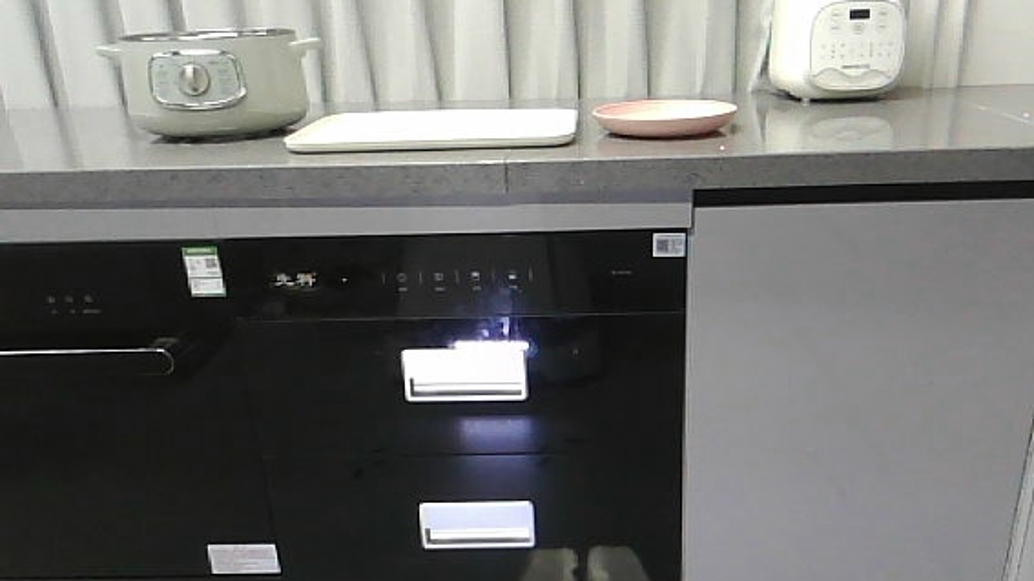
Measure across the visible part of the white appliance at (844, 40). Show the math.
Real size ≈ 20.7 cm
Edges: (772, 40), (905, 40)
Size in pixels = 905 − 772 = 133 px
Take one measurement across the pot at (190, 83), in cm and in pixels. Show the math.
Real size ≈ 24.8 cm
Edges: (122, 87), (303, 79)
Size in pixels = √((303 − 122)² + (87 − 79)²) = 181 px
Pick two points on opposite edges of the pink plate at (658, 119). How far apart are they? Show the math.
Real size ≈ 17.7 cm
Edges: (597, 119), (732, 119)
Size in pixels = 732 − 597 = 135 px
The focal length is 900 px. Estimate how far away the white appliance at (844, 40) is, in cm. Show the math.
Distance = focal length × real size / size in pixels = 900 × 20.7 / 133 = 140.1 cm
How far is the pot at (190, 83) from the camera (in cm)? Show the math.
Distance = focal length × real size / size in pixels = 900 × 24.8 / 181 = 123.3 cm
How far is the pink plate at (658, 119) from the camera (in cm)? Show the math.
Distance = focal length × real size / size in pixels = 900 × 17.7 / 135 = 118.0 cm
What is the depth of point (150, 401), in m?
1.231
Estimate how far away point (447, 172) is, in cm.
108.4
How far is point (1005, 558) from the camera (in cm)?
131.3
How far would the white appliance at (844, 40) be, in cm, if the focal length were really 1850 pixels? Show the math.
Distance = focal length × real size / size in pixels = 1850 × 20.7 / 133 = 287.9 cm
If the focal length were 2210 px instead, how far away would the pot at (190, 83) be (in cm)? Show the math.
Distance = focal length × real size / size in pixels = 2210 × 24.8 / 181 = 302.8 cm
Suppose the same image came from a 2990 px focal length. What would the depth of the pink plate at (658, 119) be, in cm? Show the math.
Distance = focal length × real size / size in pixels = 2990 × 17.7 / 135 = 392.0 cm
